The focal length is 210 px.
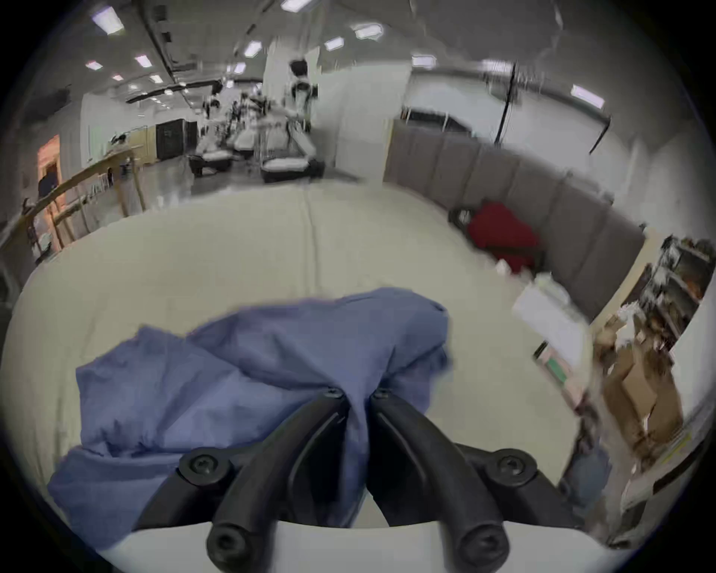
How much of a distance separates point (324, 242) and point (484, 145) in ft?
2.155

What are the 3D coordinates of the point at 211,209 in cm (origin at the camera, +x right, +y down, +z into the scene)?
(-46.5, -24.5, 53.8)

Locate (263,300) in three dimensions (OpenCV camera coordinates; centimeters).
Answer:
(-14.4, 2.1, 30.1)

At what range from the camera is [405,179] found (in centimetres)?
89.7

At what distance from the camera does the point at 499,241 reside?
517 mm

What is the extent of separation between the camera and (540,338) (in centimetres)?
32.7

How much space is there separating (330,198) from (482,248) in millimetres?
530

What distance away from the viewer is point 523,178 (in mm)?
481

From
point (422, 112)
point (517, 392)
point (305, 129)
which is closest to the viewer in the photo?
point (517, 392)

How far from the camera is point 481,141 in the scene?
552 mm

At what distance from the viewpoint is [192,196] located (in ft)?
6.087

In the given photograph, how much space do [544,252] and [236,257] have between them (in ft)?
2.558

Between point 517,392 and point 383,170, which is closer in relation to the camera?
point 517,392

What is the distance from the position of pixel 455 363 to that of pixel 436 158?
79.8 centimetres

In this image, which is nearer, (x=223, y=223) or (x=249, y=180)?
(x=223, y=223)

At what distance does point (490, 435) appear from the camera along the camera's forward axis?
0.187m

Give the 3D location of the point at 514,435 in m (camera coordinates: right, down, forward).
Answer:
(0.206, 0.197, 0.183)

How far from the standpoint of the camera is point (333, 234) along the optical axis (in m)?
0.495

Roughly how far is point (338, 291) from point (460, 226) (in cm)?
49.7

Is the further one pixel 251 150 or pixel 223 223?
pixel 251 150

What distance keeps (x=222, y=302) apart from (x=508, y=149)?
2.872 ft

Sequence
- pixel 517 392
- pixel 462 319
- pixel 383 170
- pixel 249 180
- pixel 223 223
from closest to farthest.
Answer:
1. pixel 517 392
2. pixel 462 319
3. pixel 223 223
4. pixel 383 170
5. pixel 249 180

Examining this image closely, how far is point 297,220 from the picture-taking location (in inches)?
20.82
